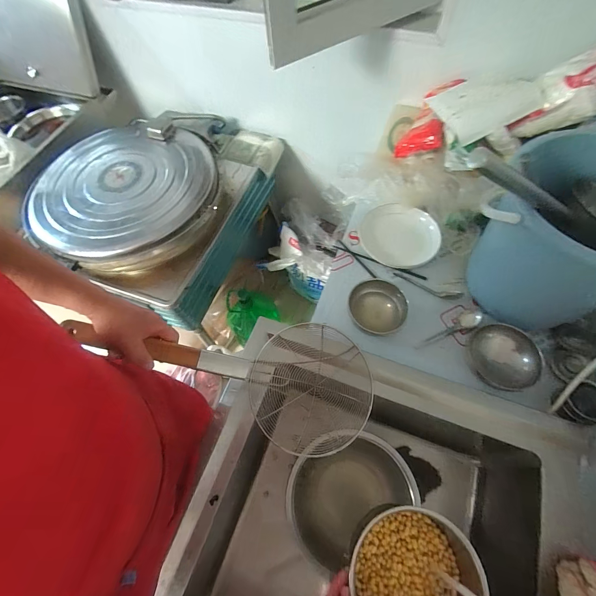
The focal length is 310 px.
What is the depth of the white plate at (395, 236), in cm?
81.0
